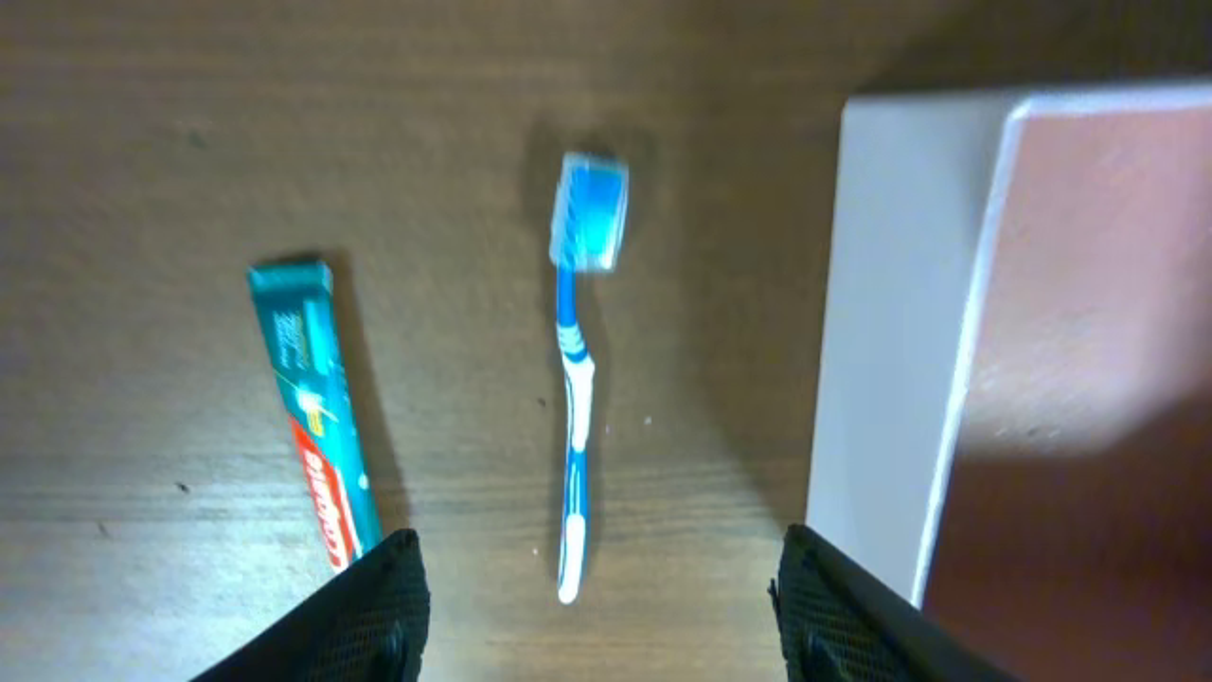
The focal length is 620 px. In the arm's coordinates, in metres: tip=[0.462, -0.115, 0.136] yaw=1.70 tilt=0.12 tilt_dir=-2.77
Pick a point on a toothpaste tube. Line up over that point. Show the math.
Toothpaste tube: at (292, 285)
Where the gripper would land: (617, 305)
Gap right in the image ≈ -0.118 m
Gap up in the image ≈ 0.008 m
Image right, in the arm's axes = (cos(yaw), sin(yaw)) = (cos(1.70), sin(1.70)) = (-0.129, 0.992)
Image up, in the arm's axes = (-sin(yaw), cos(yaw)) = (-0.992, -0.129)
Move = gap right × image right + gap up × image up = -0.118 × (-0.129, 0.992) + 0.008 × (-0.992, -0.129) = (0.007, -0.118) m
New position = tip + move = (0.462, -0.115) + (0.007, -0.118) = (0.469, -0.233) m
Distance to move = √(0.007² + (-0.118)²) = 0.118 m
Lined up before moving (within 0.02 m)? 0.118 ≥ 0.02, so no
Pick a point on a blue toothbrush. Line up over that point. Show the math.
Blue toothbrush: at (591, 192)
Where the gripper would land: (617, 305)
Gap right in the image ≈ -0.009 m
Gap up in the image ≈ 0.042 m
Image right, in the arm's axes = (cos(yaw), sin(yaw)) = (cos(1.70), sin(1.70)) = (-0.129, 0.992)
Image up, in the arm's axes = (-sin(yaw), cos(yaw)) = (-0.992, -0.129)
Move = gap right × image right + gap up × image up = -0.009 × (-0.129, 0.992) + 0.042 × (-0.992, -0.129) = (-0.041, -0.014) m
New position = tip + move = (0.462, -0.115) + (-0.041, -0.014) = (0.421, -0.129) m
Distance to move = √((-0.041)² + (-0.014)²) = 0.043 m
Lined up before moving (within 0.02 m)? 0.043 ≥ 0.02, so no
